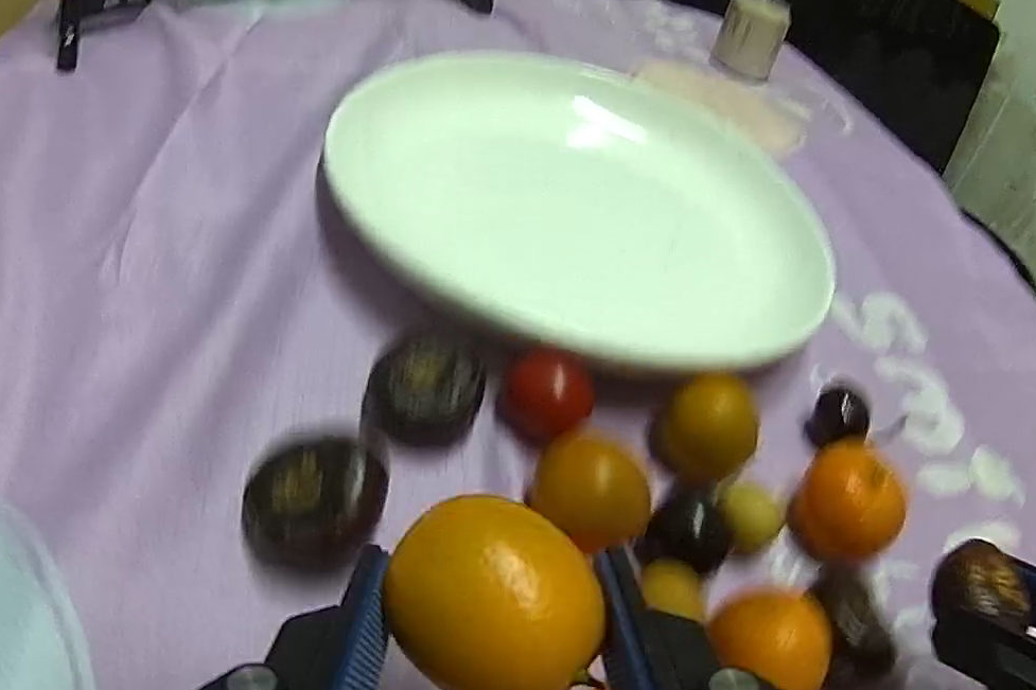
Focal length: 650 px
Query: Which is smaller in the real world: the dark fruit at pixel 687,528 or the small orange fruit at pixel 492,600?
Result: the dark fruit
Query: In the camera image, is the white plate at pixel 586,212 up or down from the dark fruit at pixel 687,528?
Result: up
Query: Relative to the photo, should the small orange fruit at pixel 492,600 be pushed down or up so it arrives at the purple cloth at pixel 98,284?
Result: up
Query: quick one: does the purple cloth at pixel 98,284 move right or left to get to the dark fruit at pixel 687,528?
Result: right
